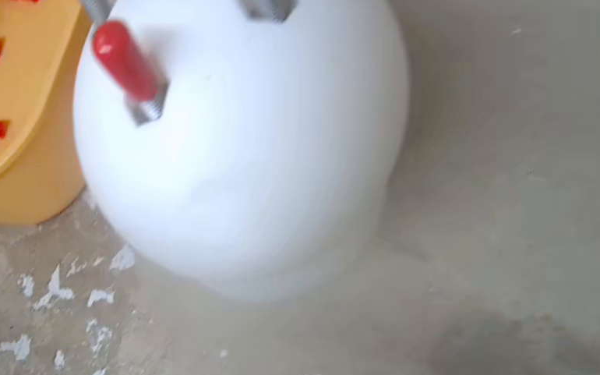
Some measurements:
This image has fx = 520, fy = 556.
Which is the closer of the two, the surface at column 32, row 68 or the surface at column 107, row 314?
=> The surface at column 32, row 68 and the surface at column 107, row 314 differ in depth, and the closer of them is the surface at column 107, row 314.
What's the z-distance of the surface at column 315, row 210 from the camera? [m]
=> The photo places the surface at column 315, row 210 at a depth of 0.172m.
Depth to the surface at column 287, row 305, please. [m]
=> From the look of it, the surface at column 287, row 305 is 0.233m from the camera.
